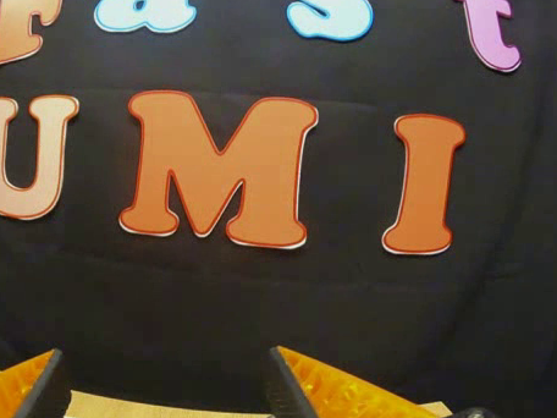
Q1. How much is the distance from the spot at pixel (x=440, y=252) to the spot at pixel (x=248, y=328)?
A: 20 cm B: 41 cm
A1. B

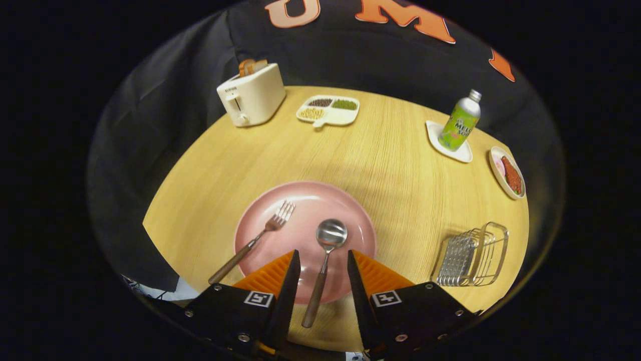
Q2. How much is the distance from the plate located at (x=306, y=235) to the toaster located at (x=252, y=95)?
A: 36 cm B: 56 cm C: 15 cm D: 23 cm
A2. A

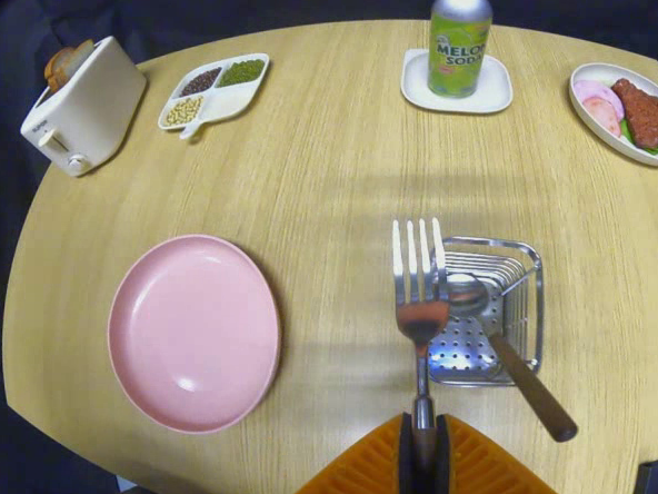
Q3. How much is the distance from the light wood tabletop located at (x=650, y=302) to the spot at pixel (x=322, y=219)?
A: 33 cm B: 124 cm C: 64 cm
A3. A

